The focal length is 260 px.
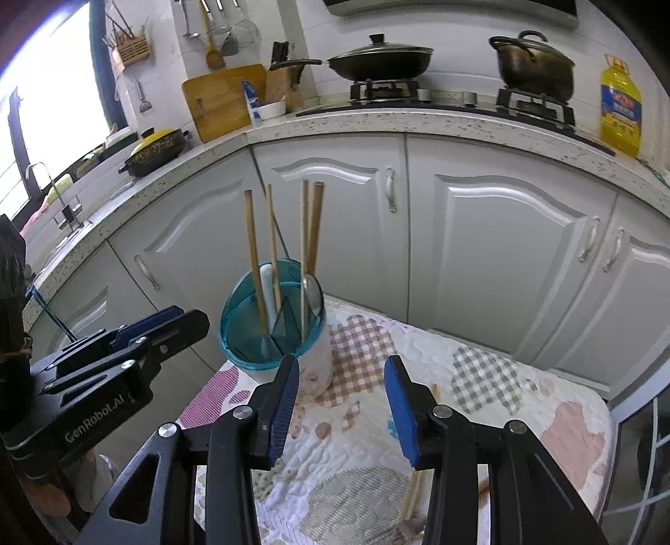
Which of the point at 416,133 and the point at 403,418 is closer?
the point at 403,418

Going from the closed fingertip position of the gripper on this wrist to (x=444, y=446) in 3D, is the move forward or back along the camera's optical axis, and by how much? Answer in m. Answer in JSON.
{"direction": "back", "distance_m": 0.065}

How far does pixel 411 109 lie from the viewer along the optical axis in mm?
388

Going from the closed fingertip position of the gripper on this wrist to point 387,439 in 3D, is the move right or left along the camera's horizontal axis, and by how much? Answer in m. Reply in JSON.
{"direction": "right", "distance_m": 0.056}

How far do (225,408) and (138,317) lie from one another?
1.280 feet

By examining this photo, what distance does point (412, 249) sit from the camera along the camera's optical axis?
0.611m

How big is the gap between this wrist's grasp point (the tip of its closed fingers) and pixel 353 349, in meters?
0.229

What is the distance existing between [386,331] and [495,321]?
435mm

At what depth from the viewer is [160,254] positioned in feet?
1.673

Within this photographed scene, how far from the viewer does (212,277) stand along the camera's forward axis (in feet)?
2.206

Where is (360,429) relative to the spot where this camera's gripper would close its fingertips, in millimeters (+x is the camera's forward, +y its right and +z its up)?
(144, 25, -118)

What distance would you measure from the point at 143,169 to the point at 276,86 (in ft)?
1.921

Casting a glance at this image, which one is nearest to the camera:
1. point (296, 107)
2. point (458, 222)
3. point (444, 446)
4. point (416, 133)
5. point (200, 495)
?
point (444, 446)

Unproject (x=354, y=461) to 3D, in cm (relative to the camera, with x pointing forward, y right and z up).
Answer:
(24.7, 1.9, -18.3)

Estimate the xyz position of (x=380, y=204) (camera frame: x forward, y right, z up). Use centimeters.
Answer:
(56.5, 9.9, 21.5)

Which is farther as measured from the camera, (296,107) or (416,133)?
(296,107)

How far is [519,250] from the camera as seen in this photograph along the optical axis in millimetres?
440

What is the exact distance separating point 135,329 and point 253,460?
12.8 centimetres

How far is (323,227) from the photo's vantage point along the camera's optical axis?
719 millimetres

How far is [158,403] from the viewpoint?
1.857 ft

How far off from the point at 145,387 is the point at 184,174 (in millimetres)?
583

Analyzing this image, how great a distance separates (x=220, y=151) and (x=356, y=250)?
463 millimetres

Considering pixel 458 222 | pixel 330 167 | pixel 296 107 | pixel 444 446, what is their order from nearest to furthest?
pixel 444 446
pixel 458 222
pixel 330 167
pixel 296 107

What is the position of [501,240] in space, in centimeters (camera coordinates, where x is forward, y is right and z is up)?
(45.3, 34.3, 11.9)

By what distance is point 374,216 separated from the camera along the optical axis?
599 mm

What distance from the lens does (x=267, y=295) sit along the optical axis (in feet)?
0.959

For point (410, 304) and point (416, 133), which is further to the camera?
point (410, 304)
